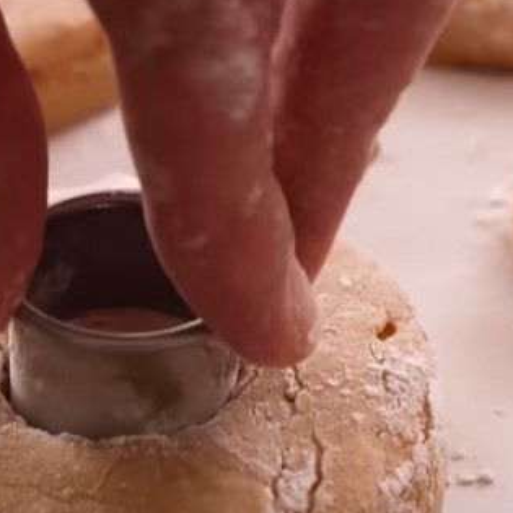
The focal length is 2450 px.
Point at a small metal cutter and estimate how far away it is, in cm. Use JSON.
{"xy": [109, 333], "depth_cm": 28.7}
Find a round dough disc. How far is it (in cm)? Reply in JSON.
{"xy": [116, 504], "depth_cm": 27.6}
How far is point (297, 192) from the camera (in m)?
0.27
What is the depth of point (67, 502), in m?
0.28
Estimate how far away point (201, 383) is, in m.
0.28
